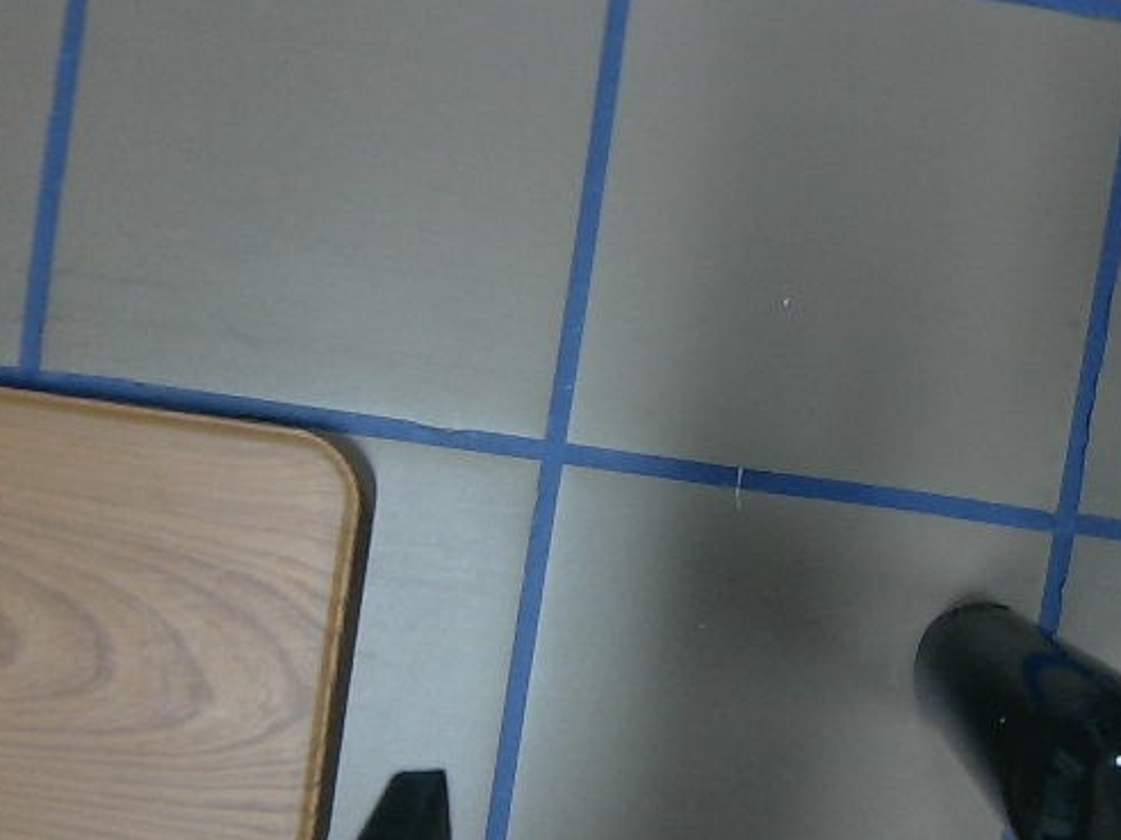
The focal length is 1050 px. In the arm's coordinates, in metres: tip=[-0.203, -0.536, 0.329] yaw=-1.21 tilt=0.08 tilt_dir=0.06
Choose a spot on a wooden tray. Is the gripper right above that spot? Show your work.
Wooden tray: at (153, 567)
Where the gripper would land: (693, 516)
Error right in the picture ~ -0.248 m
Error up in the picture ~ -0.020 m
Picture right, in the arm's axes = (cos(yaw), sin(yaw)) = (cos(-1.21), sin(-1.21)) = (0.353, -0.936)
Picture up, in the arm's axes = (-sin(yaw), cos(yaw)) = (0.936, 0.353)
Move = error right * picture right + error up * picture up = -0.248 * (0.353, -0.936) + (-0.020) * (0.936, 0.353) = (-0.106, 0.225) m
Target = tip + move = (-0.203, -0.536) + (-0.106, 0.225) = (-0.309, -0.311) m
Length of the move = sqrt((-0.106)**2 + 0.225**2) = 0.249 m
Lined up (within 0.02 m)? 0.249 >= 0.02, so no
